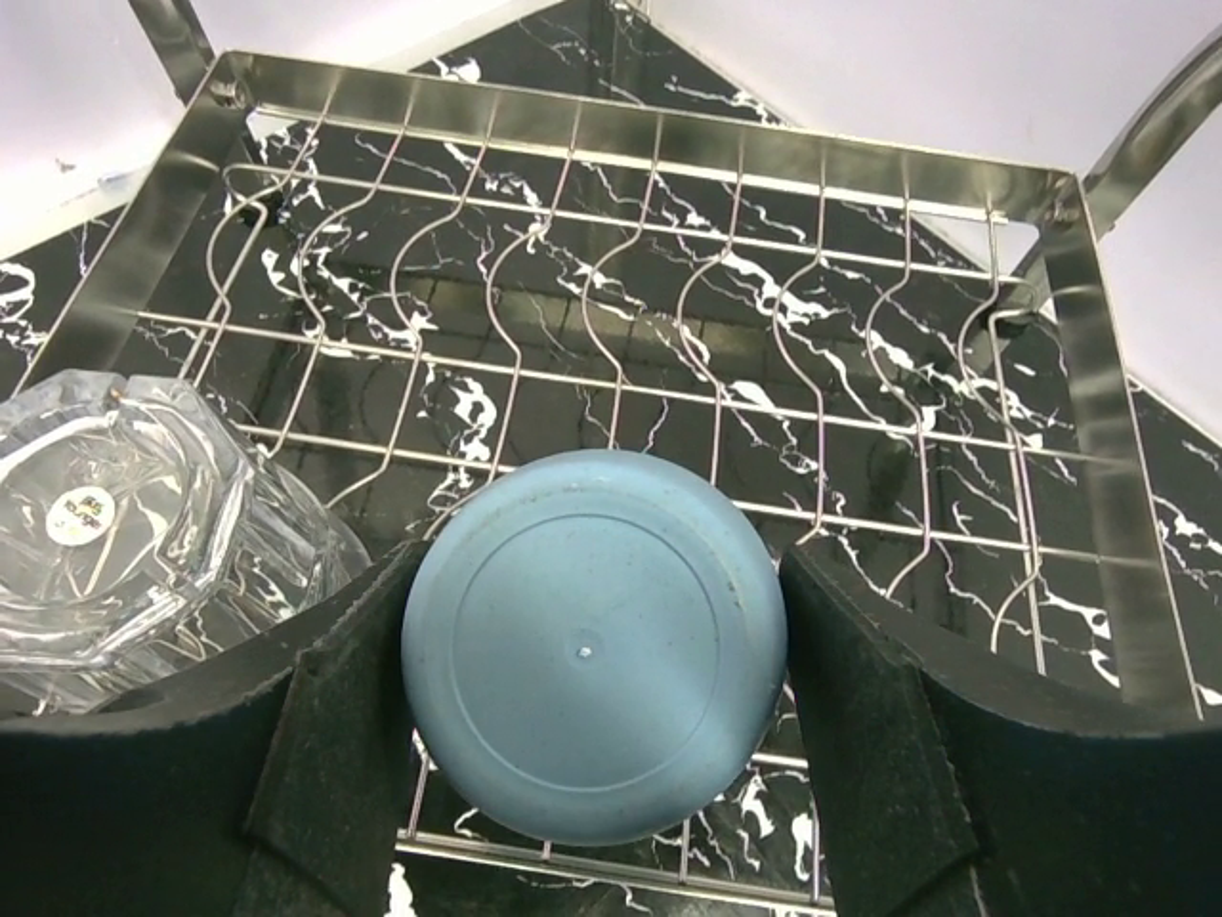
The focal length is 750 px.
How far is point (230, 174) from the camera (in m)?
0.364
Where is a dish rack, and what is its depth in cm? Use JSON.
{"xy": [808, 358], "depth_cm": 35.1}
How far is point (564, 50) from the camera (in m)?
0.443
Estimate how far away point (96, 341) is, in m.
0.261
